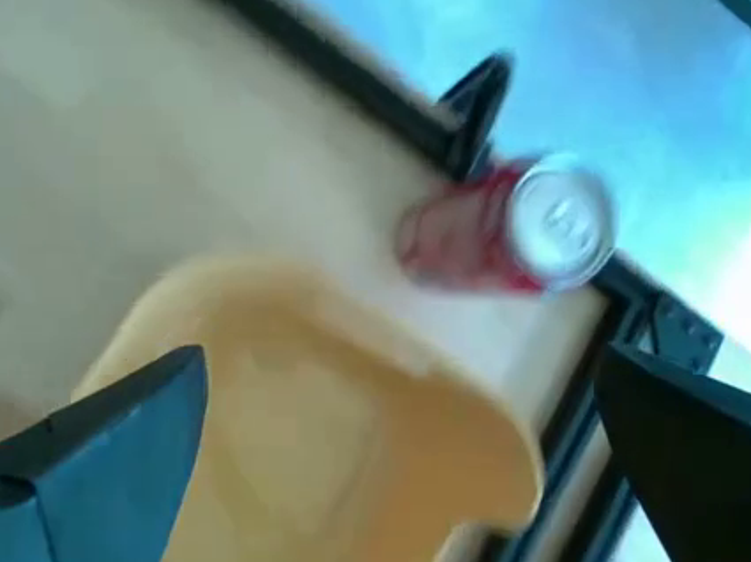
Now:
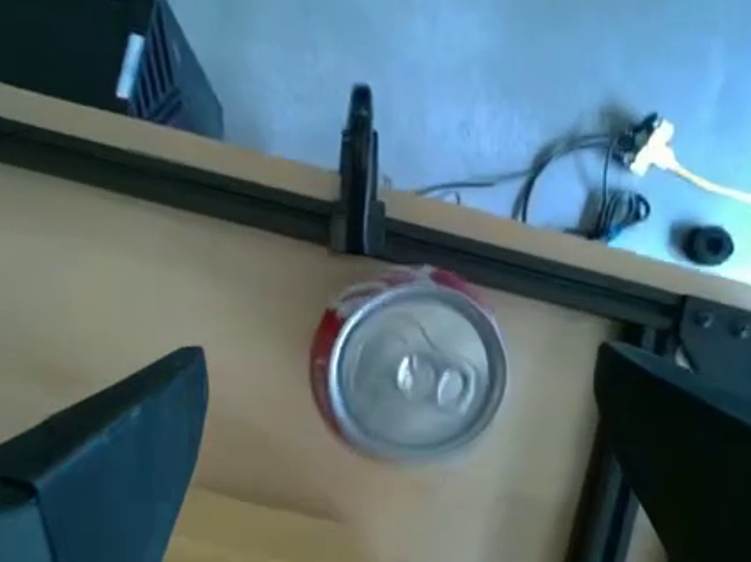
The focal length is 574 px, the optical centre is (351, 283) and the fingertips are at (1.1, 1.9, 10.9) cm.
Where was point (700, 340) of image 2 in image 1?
[663, 325]
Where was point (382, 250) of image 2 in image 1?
[479, 178]
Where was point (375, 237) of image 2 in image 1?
[481, 165]
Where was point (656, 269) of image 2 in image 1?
[644, 269]
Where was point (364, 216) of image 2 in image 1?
[481, 146]
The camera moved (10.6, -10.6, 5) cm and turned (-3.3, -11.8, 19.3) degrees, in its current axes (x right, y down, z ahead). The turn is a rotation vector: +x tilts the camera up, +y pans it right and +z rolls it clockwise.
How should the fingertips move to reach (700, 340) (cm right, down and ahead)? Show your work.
Same point in image 1: (663, 325)
Lens distortion: small
With the camera's turn undone = (663, 325) rotated by (3.3, 11.8, -19.3) degrees = (827, 153)
Parallax in y = 153 - 340 = -187 px
Pixels from centre = 153 - 283 = -130 px
Depth = (focal length * move down - pixels from centre * move ahead) / parallax = (574 * (-10.6) - (-130) * 5) / (-187) = (-6084.4 - (-650)) / (-187) = -5434.4 / (-187) = 29.1 cm
Right of the camera ~ 17.9 cm
Down from the camera ~ 2.9 cm
Offset = (right, down, depth) - fingertips = (17.9, 2.9, 29.1) - (1.1, 1.9, 10.9) = (16.8, 1.0, 18.2) cm
If I closed now, would that point be between the fingertips? no
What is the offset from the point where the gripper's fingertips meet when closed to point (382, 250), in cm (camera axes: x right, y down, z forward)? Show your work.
Same point in image 1: (479, 178)
Lens distortion: small
With the camera's turn undone = (479, 178) rotated by (3.3, 11.8, -19.3) degrees = (559, 76)
Parallax in x = 559 - 382 = 177 px
Pixels from centre = 559 - 351 = 208 px
Depth = (focal length * move right - pixels from centre * move ahead) / parallax = (574 * 10.6 - 208 * 5) / 177 = (6084.4 - 1040) / 177 = 5044.4 / 177 = 28.5 cm
Right of the camera = (x - centre x) * depth / focal length = (382 - 351) * 28.5 / 574 = 1.5 cm
Down from the camera = (y - centre y) * depth / focal length = (250 - 283) * 28.5 / 574 = -1.6 cm
Offset = (right, down, depth) - fingertips = (1.5, -1.6, 28.5) - (1.1, 1.9, 10.9) = (0.4, -3.5, 17.6) cm
If I closed now, would that point be between the fingertips? no
